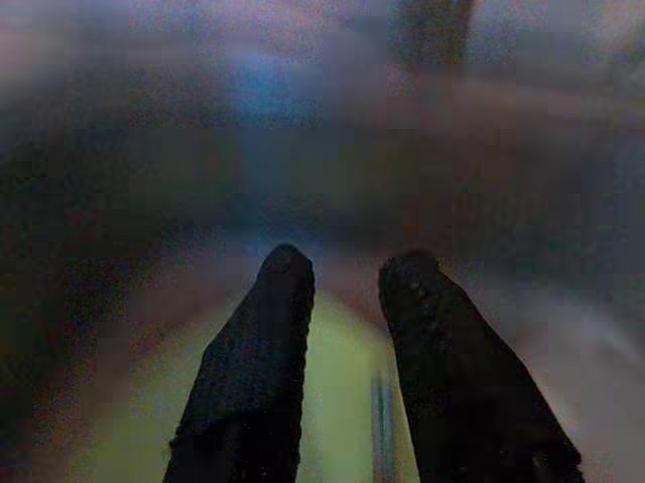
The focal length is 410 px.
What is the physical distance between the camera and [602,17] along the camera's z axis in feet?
0.940

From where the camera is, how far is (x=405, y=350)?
82 millimetres

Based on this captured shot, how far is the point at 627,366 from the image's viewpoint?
0.891ft

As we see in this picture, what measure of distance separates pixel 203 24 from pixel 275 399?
0.314 m

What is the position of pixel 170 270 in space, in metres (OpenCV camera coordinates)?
(-0.110, 0.025, 0.296)

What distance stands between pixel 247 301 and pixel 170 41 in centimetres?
27.0

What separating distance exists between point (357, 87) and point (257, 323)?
0.224 metres

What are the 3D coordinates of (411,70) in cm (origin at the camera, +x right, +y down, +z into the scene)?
(6.2, -11.2, 27.1)

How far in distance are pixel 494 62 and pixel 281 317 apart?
0.980 feet

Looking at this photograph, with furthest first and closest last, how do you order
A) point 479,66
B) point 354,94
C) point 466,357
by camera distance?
point 479,66 → point 354,94 → point 466,357

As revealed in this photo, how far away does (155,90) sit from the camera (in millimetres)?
236

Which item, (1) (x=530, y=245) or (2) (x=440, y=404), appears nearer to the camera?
(2) (x=440, y=404)

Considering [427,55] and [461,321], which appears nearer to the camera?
[461,321]

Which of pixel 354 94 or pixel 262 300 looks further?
pixel 354 94

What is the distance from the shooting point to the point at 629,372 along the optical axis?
269 millimetres

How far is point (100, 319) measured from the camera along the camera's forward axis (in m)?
0.258

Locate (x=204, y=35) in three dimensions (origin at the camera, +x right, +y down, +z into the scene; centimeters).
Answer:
(-8.4, -14.7, 29.3)

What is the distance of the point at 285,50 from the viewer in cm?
28.3

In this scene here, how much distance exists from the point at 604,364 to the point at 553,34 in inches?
9.43

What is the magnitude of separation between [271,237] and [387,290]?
225 mm

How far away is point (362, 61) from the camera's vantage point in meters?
0.283

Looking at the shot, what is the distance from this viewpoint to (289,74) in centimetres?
26.1

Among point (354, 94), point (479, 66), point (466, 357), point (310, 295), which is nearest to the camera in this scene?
point (466, 357)
